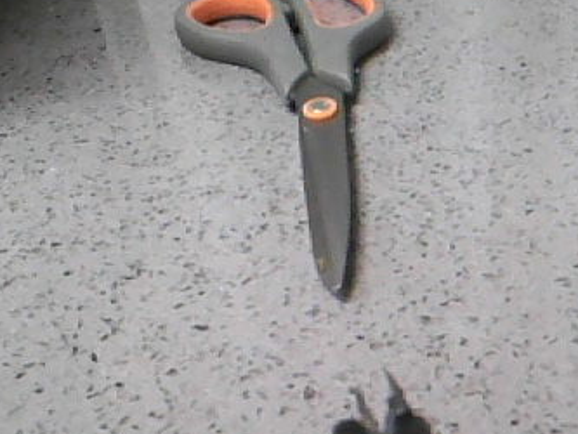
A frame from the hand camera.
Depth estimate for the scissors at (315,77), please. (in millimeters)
286 millimeters

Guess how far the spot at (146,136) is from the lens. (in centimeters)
28.1 centimeters

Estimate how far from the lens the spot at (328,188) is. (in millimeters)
233 millimeters

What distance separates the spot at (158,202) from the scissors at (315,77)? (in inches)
2.9 inches

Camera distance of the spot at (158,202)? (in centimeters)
24.8 centimeters

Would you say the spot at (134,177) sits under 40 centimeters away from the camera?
yes

